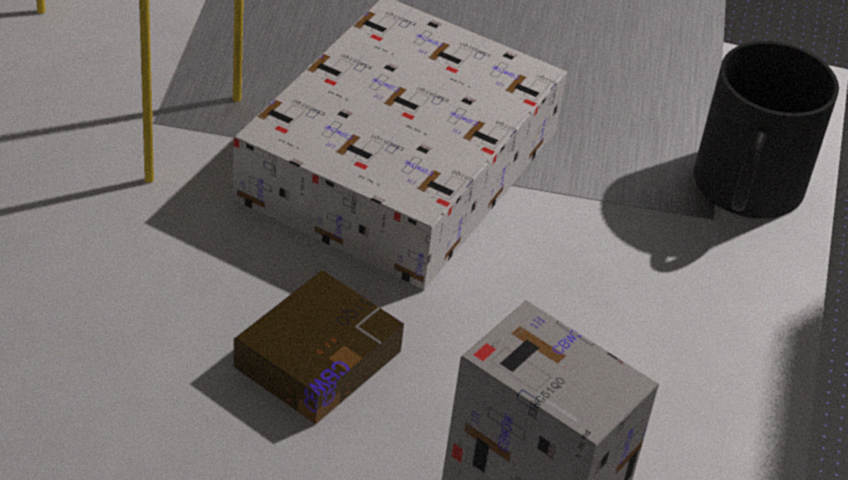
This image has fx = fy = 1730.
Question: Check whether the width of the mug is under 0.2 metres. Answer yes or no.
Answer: yes

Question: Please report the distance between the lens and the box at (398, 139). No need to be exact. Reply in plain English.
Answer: The depth is 1.2 metres.

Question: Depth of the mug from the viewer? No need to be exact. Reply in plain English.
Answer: It's 1.2 metres away.

